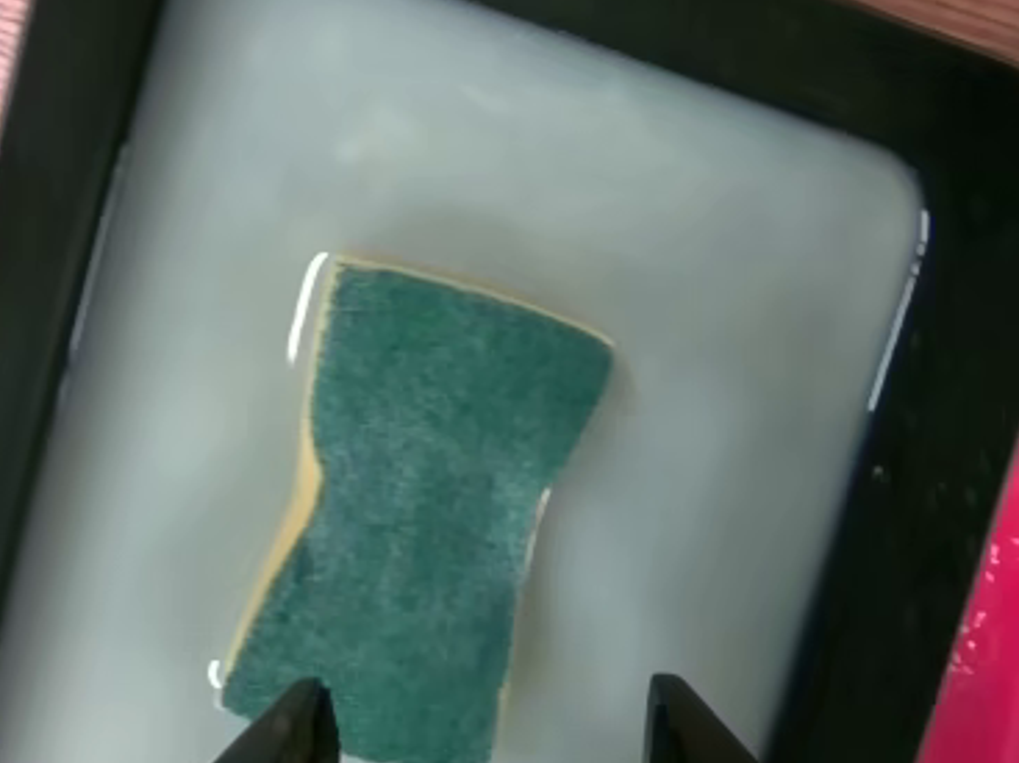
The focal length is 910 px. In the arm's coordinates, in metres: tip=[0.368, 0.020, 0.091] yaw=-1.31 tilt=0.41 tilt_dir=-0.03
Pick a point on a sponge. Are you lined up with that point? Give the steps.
Sponge: pixel (456, 378)
Going straight down, the gripper lands at: (437, 564)
Offset right in the picture: about 0.004 m
Offset up in the picture: about 0.034 m
Picture right, in the arm's axes = (cos(yaw), sin(yaw)) = (cos(-1.31), sin(-1.31)) = (0.258, -0.966)
Picture up, in the arm's axes = (-sin(yaw), cos(yaw)) = (0.966, 0.258)
Move = offset right * picture right + offset up * picture up = 0.004 * (0.258, -0.966) + 0.034 * (0.966, 0.258) = (0.034, 0.005) m
Goal = tip + move = (0.368, 0.020) + (0.034, 0.005) = (0.402, 0.025) m
Distance to move = sqrt(0.034^2 + 0.005^2) = 0.034 m
Lined up (within 0.02 m)? 0.034 >= 0.02, so no
